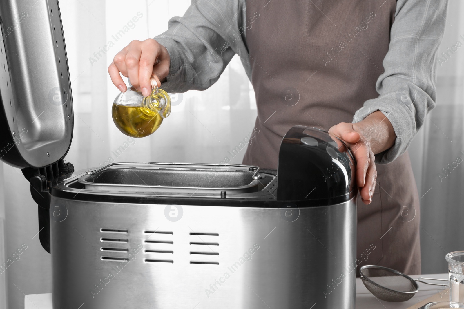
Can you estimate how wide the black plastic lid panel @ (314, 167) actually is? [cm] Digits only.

9.9

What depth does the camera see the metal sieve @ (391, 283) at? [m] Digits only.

0.907

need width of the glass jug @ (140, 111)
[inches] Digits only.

2.9

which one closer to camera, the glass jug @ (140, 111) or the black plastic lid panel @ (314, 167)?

black plastic lid panel

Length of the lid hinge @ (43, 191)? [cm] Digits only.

10.7

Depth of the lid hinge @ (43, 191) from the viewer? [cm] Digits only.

81.3

